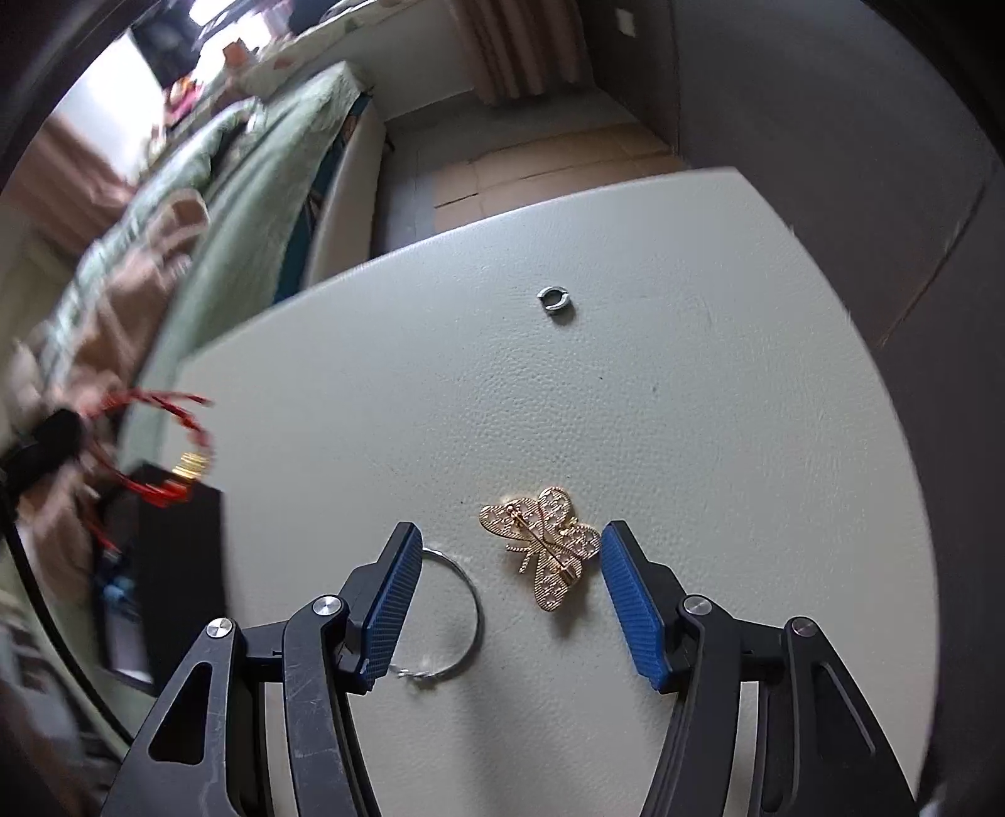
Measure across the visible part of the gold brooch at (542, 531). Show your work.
Real size ≈ 3.6 cm
Edges: (518, 497), (577, 582)
Apparent size = √((577 - 518)² + (582 - 497)²) = 103 px
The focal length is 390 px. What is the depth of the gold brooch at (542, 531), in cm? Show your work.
Distance from the camera = focal length · real size / apparent size = 390 · 3.6 / 103 = 13.6 cm
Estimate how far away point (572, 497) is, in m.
0.133
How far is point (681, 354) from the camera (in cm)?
13.8
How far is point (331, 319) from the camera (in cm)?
20.1
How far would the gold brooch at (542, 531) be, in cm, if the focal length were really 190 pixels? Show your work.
Distance from the camera = focal length · real size / apparent size = 190 · 3.6 / 103 = 6.6 cm
